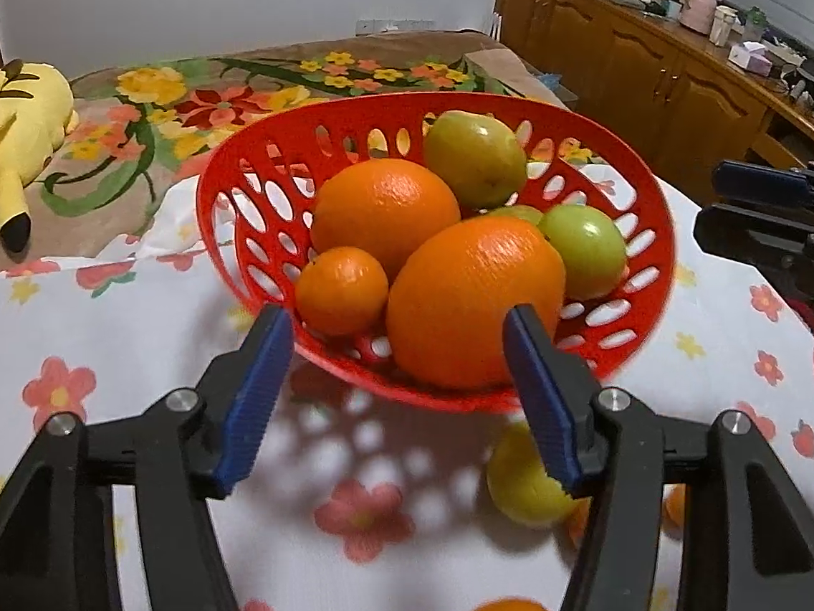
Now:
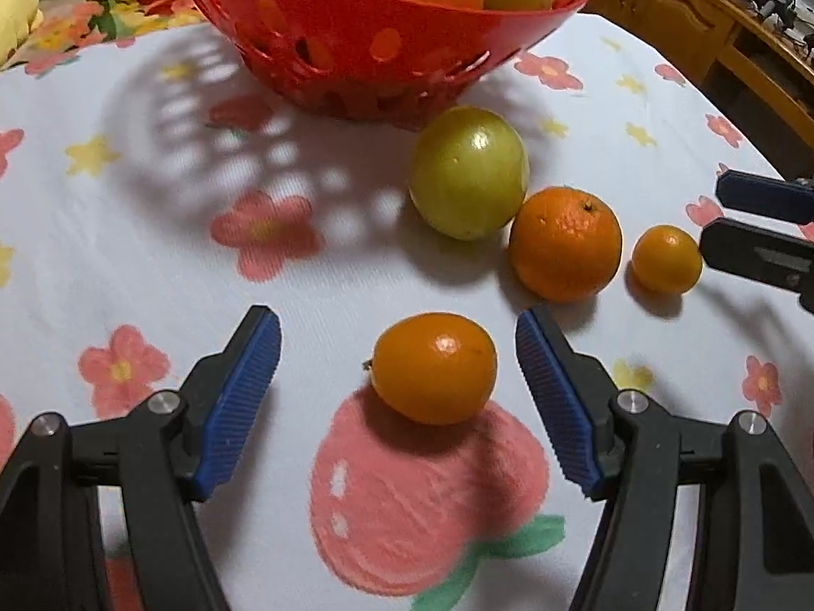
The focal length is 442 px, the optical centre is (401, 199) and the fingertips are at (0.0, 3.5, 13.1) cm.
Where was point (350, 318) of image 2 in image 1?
[441, 597]
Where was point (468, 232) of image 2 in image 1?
[534, 522]
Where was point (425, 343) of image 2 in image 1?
out of view
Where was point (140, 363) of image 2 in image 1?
out of view
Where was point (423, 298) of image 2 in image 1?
[498, 574]
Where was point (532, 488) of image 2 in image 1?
out of view
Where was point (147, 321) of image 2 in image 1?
[273, 597]
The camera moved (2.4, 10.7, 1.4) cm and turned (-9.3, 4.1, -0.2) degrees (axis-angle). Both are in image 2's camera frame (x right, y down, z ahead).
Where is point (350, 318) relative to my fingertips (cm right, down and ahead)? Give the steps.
In image 1: (441, 597)
Lens distortion: too large to triangulate
Depth by eye ≈ 15.2 cm
Right of the camera = (x - centre x) × depth / focal length = (350 - 401) × 15.2 / 442 = -1.8 cm
Down from the camera = (y - centre y) × depth / focal length = (318 - 199) × 15.2 / 442 = 4.1 cm
Offset = (right, down, depth) - fingertips = (-1.8, 4.1, 15.2) - (0.0, 3.5, 13.1) = (-1.8, 0.6, 2.1) cm
Is that point where the fingertips would close? no
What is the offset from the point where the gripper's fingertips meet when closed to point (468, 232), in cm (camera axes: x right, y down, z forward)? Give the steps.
In image 1: (534, 522)
Lens distortion: too large to triangulate
Depth by eye ≈ 16.1 cm
Right of the camera = (x - centre x) × depth / focal length = (468 - 401) × 16.1 / 442 = 2.4 cm
Down from the camera = (y - centre y) × depth / focal length = (232 - 199) × 16.1 / 442 = 1.2 cm
Offset = (right, down, depth) - fingertips = (2.4, 1.2, 16.1) - (0.0, 3.5, 13.1) = (2.4, -2.3, 3.0) cm
Is that point where the fingertips would close? no
